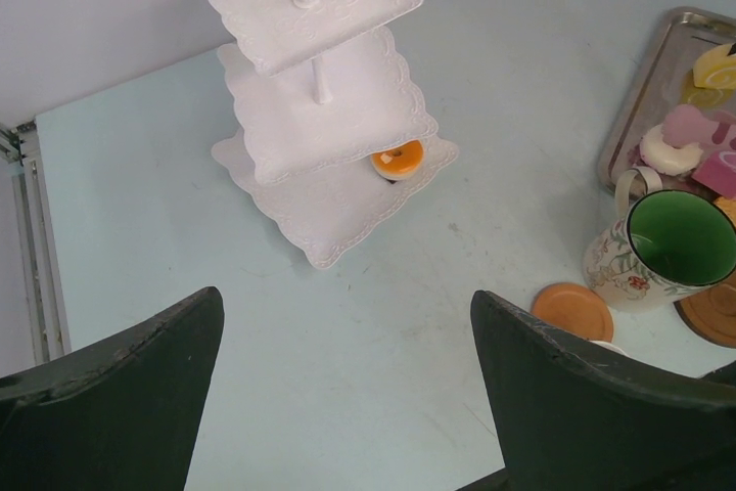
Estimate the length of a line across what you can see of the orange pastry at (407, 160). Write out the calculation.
Physical span: about 6.2 cm
Opposite edges: (377, 170), (424, 155)
Span in pixels = sqrt((424 - 377)^2 + (170 - 155)^2) = 49 px
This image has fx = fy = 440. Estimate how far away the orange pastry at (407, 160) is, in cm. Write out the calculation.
Depth = focal length * physical span / span in pixels = 440 * 6.2 / 49 = 55.7 cm
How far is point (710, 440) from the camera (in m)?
0.053
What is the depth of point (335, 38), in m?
0.348
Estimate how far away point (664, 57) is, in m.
0.624
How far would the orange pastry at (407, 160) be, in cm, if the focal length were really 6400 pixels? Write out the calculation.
Depth = focal length * physical span / span in pixels = 6400 * 6.2 / 49 = 809.8 cm
